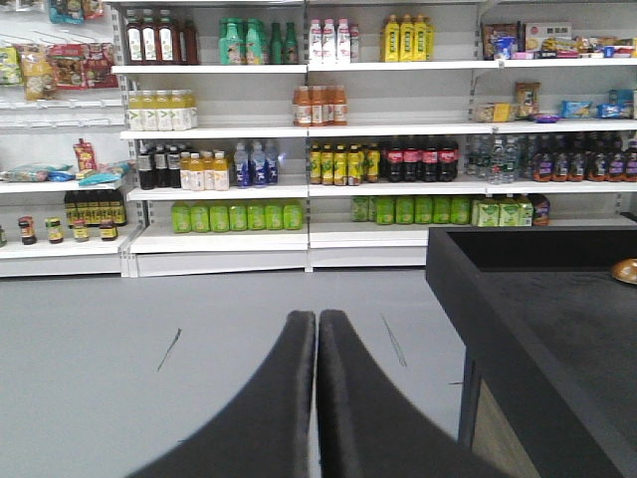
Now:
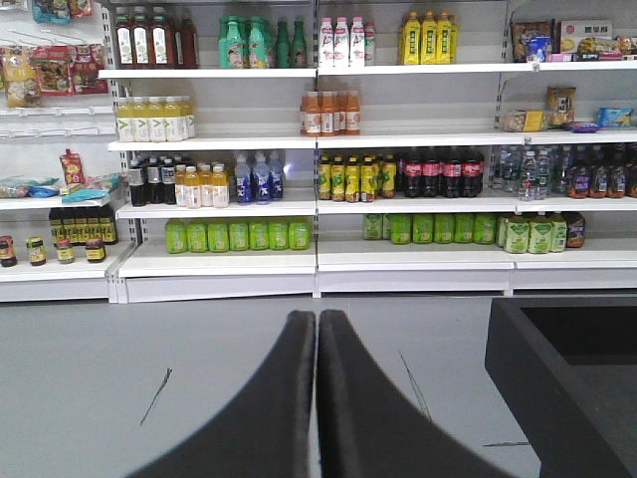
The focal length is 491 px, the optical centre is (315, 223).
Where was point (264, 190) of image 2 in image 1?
[260, 175]
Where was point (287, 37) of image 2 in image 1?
[280, 36]
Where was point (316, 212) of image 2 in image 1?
[307, 195]
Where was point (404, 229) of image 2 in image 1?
[388, 211]
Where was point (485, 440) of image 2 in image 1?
[449, 379]
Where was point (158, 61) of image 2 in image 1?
[165, 58]
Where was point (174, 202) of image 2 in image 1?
[179, 186]
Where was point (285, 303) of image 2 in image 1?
[280, 277]
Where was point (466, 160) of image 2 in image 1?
[442, 148]
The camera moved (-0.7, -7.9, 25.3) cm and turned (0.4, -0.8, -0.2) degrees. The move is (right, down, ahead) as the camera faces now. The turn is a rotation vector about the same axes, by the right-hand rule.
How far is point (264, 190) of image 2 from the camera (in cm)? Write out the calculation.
Same point in image 1: (260, 175)
Lens distortion: small
With the camera's turn undone = (260, 175) rotated by (-0.4, 0.8, 0.2) degrees = (267, 178)
Disparity in y = 178 − 190 = -12 px
Pixels from centre = 178 − 223 = -45 px
Depth = (focal length × move down − pixels from centre × move ahead) ÷ disparity = (491 × (-7.9) − (-45) × 25.3) ÷ (-12) = (-3878.9 − (-1138.5)) ÷ (-12) = -2740.4 ÷ (-12) = 228.4 cm
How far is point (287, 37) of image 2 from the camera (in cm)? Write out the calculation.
Same point in image 1: (280, 36)
Lens distortion: small
With the camera's turn undone = (280, 36) rotated by (-0.4, 0.8, 0.2) degrees = (288, 40)
Disparity in y = 40 − 37 = 3 px, too small to triangulate
Depth by eye ≈ 226.3 cm
